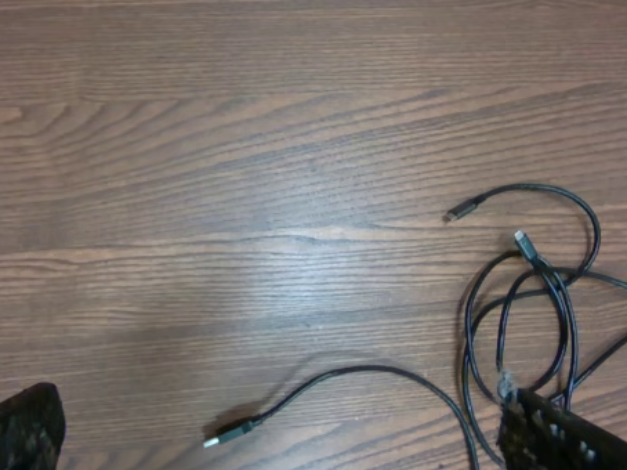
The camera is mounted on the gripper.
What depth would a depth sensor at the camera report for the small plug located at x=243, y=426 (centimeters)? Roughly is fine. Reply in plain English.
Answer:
The camera is 35 centimeters from the small plug located at x=243, y=426.
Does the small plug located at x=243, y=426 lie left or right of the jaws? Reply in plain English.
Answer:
Left, judging by the image.
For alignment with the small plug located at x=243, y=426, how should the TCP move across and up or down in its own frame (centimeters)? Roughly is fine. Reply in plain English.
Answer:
The in-plane displacement from the gripper axis to the small plug located at x=243, y=426 amounts to 3 centimeters to the left and 21 centimeters down.
